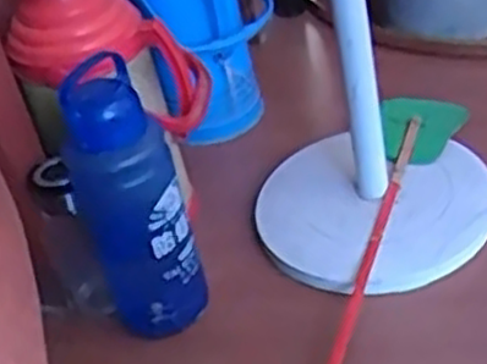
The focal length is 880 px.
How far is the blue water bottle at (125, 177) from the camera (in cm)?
93.2
